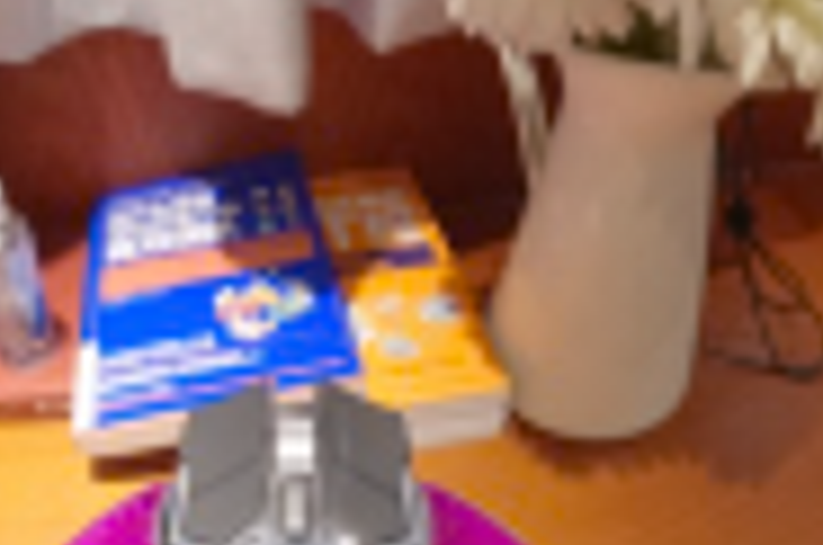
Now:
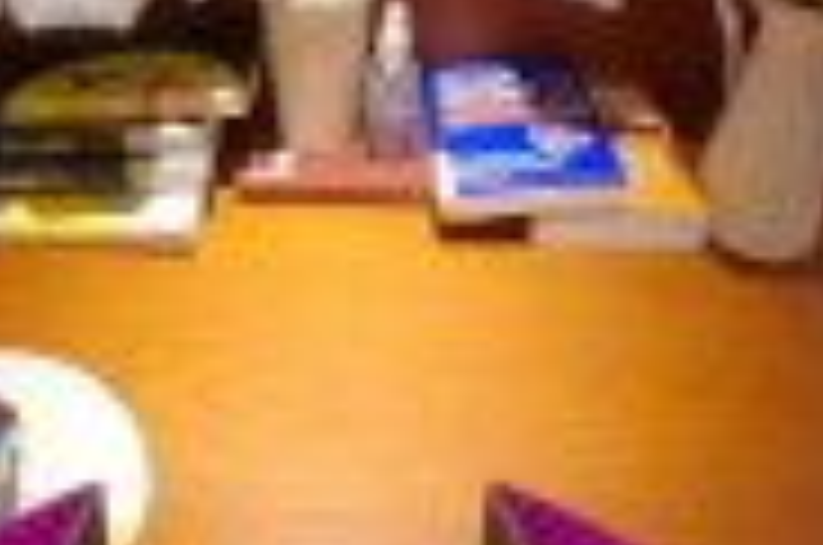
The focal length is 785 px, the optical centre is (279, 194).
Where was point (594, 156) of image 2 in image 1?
[313, 329]
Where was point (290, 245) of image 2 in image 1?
out of view
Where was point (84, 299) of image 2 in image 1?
out of view
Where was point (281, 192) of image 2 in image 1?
out of view
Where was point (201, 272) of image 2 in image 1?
out of view
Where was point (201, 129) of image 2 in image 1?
out of view
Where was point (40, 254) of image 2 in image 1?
out of view
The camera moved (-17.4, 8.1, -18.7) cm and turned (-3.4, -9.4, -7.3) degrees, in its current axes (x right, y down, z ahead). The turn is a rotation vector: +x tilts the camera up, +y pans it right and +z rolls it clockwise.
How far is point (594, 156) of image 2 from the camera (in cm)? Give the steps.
Match in image 1: (313, 329)
Lens distortion: too large to triangulate
Depth ≈ 58.2 cm
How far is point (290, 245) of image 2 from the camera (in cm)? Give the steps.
Match in image 1: out of view, so can't triangulate
Depth ≈ 60.7 cm
